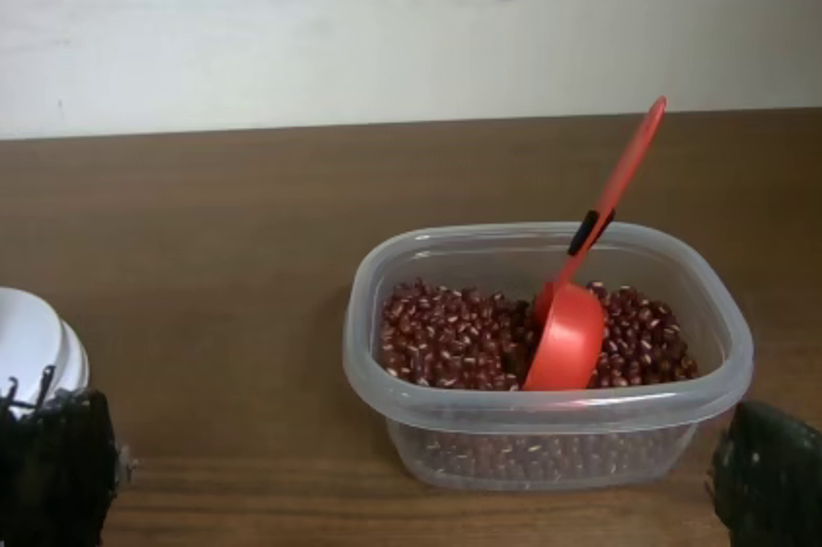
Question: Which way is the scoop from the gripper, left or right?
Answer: Right.

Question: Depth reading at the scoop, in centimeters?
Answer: 27.2 centimetres.

